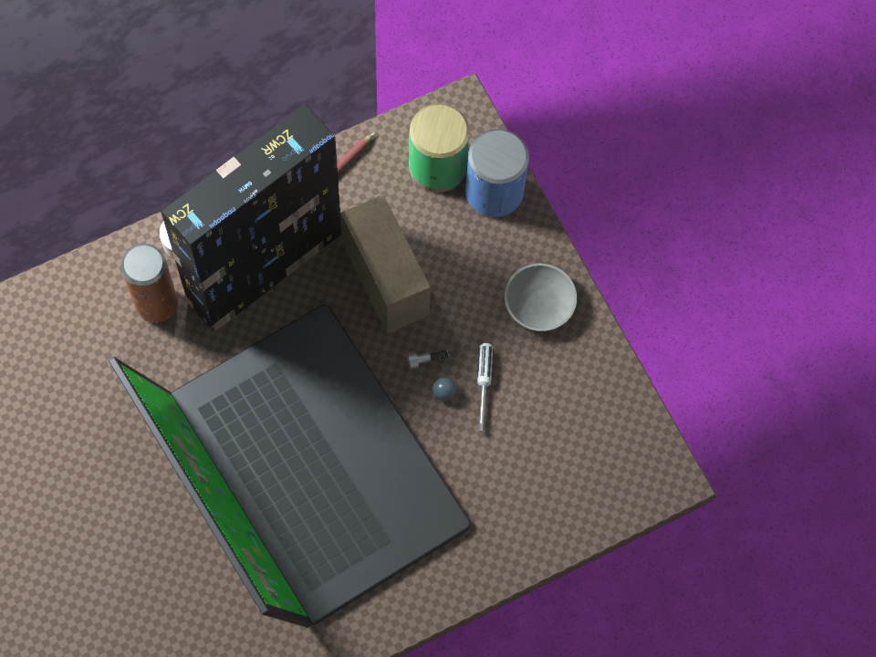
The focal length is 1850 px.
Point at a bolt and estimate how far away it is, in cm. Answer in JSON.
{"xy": [424, 358], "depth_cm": 226.6}
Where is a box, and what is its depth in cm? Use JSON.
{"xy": [256, 217], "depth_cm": 209.8}
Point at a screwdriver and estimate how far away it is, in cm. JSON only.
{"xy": [484, 376], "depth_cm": 225.9}
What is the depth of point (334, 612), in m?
2.170
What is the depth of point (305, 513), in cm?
220.0
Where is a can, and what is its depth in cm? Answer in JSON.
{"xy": [496, 172], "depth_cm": 225.1}
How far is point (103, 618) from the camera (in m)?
2.165
